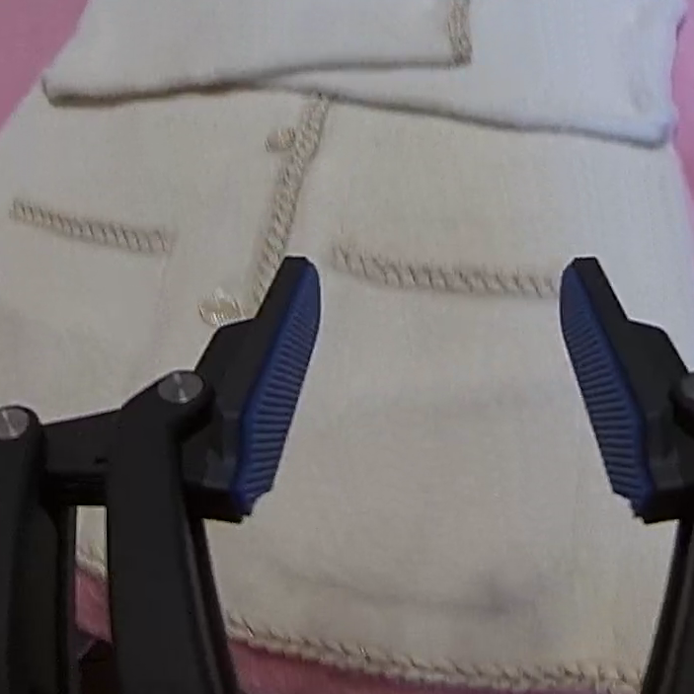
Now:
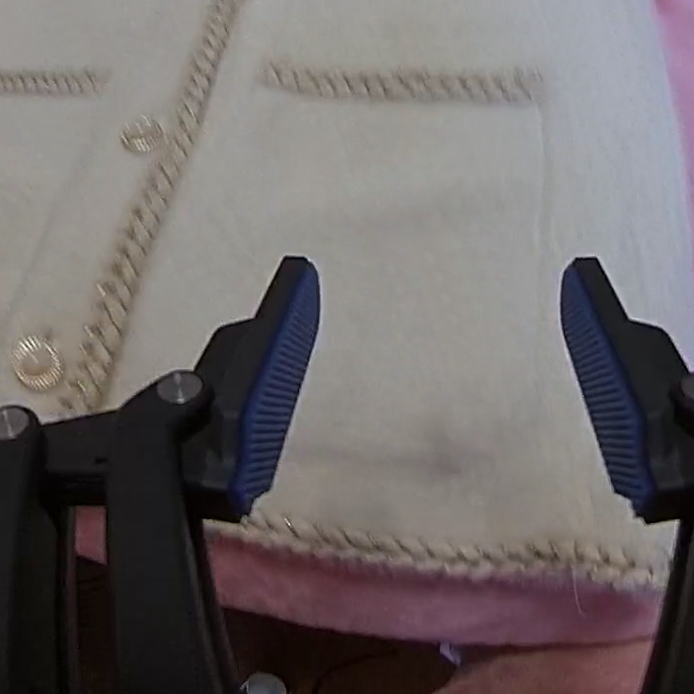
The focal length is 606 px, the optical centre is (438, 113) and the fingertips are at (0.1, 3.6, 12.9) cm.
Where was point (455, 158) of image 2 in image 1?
[509, 352]
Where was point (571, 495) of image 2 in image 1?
[597, 628]
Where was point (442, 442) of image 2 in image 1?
[494, 590]
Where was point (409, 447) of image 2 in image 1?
[467, 594]
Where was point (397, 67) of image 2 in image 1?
[457, 262]
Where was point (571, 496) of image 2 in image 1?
[597, 628]
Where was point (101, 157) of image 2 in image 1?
[178, 325]
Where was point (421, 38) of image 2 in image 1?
[477, 229]
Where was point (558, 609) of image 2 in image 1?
out of view
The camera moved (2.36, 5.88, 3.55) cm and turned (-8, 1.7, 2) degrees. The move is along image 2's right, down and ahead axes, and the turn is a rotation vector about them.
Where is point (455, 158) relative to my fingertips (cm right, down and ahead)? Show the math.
Match in image 1: (509, 352)
Lens distortion: too large to triangulate
Depth ~ 27.3 cm
Right of the camera = (x - centre x) * depth / focal length = (455 - 438) * 27.3 / 606 = 0.8 cm
Down from the camera = (y - centre y) * depth / focal length = (158 - 113) * 27.3 / 606 = 2.0 cm
From the fingertips = (right, down, depth) - fingertips = (0.8, 2.0, 27.3) - (0.1, 3.6, 12.9) = (0.7, -1.6, 14.4) cm
Between the fingers? no
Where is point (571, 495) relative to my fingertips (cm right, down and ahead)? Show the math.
Match in image 1: (597, 628)
Lens distortion: too large to triangulate
Depth ~ 18.1 cm
Right of the camera ~ 4.7 cm
Down from the camera ~ 13.6 cm
From the fingertips = (right, down, depth) - fingertips = (4.7, 13.6, 18.1) - (0.1, 3.6, 12.9) = (4.6, 10.0, 5.2) cm
Between the fingers? no
